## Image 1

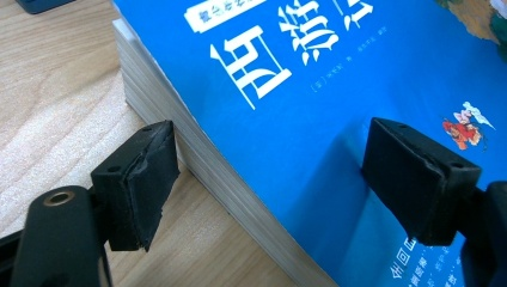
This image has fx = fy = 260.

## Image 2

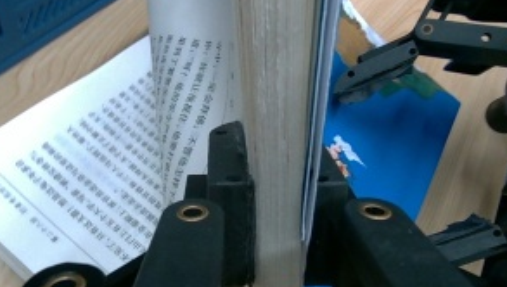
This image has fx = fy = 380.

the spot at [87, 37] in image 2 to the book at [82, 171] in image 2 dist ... 98mm
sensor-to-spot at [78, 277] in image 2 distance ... 60mm
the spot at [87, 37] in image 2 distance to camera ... 224mm
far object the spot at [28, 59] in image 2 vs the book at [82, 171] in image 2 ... The spot at [28, 59] in image 2
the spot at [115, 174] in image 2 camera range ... 173mm
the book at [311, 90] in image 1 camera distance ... 99mm
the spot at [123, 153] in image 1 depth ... 71mm
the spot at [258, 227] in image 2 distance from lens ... 84mm
